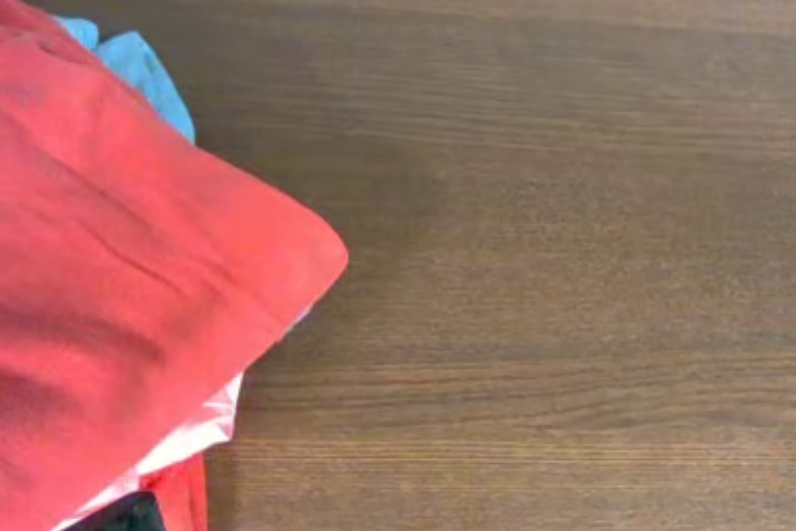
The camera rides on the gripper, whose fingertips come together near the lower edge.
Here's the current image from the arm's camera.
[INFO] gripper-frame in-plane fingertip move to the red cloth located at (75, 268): 0.147 m to the left, then 0.024 m down
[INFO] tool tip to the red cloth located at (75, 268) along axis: 0.140 m
